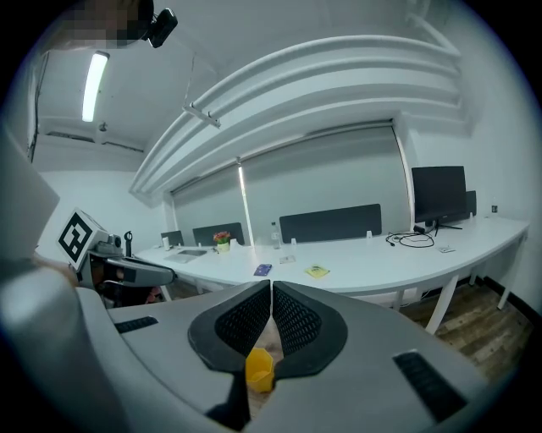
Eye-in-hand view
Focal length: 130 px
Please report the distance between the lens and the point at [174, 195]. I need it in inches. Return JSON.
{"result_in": 86.6}

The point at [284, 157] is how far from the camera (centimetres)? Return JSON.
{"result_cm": 129.7}

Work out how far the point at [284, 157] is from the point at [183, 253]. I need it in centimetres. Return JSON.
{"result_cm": 151.8}

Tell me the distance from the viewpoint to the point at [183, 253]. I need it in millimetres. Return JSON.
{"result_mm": 1219}

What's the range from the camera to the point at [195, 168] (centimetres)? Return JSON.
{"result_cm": 163.0}

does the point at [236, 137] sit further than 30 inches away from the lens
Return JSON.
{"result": true}

